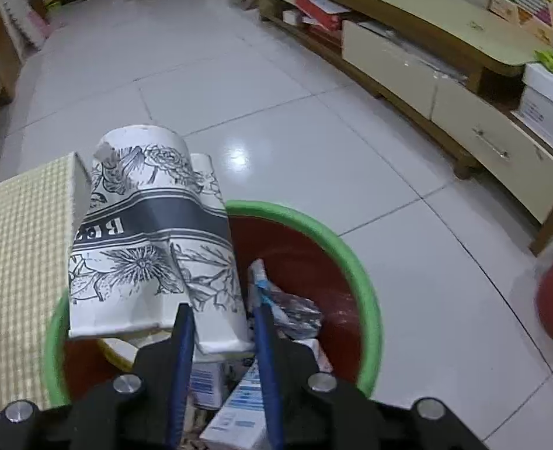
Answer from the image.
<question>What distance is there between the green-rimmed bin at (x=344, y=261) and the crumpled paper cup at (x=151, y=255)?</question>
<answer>16.6 cm</answer>
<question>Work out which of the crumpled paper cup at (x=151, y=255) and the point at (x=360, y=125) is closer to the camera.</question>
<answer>the crumpled paper cup at (x=151, y=255)</answer>
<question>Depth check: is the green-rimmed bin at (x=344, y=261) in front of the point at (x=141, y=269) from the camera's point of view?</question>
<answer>no</answer>
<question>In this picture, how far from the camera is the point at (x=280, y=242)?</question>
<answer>30.8 cm</answer>
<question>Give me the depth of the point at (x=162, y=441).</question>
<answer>5.9 cm</answer>
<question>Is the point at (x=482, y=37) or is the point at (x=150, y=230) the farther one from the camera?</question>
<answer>the point at (x=482, y=37)</answer>
